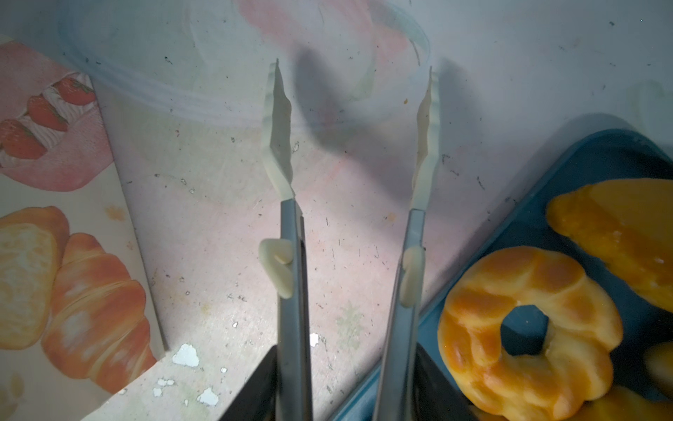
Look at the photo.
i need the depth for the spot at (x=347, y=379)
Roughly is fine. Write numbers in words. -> seven inches
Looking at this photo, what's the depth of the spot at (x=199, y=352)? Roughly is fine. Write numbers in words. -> seven inches
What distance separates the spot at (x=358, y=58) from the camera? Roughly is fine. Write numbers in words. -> seven inches
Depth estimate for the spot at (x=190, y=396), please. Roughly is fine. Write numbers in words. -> seven inches
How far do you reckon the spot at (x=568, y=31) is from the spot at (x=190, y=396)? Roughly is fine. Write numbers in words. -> fifteen inches
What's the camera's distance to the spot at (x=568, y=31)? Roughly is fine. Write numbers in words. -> six inches
